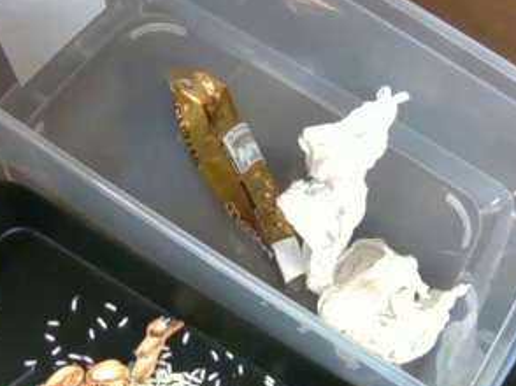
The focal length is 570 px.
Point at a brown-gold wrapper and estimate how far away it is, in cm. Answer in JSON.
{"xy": [222, 144], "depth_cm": 35.7}
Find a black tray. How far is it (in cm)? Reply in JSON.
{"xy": [11, 260], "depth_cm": 33.3}
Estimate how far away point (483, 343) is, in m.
0.277
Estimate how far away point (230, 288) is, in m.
0.268
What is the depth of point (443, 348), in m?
0.337
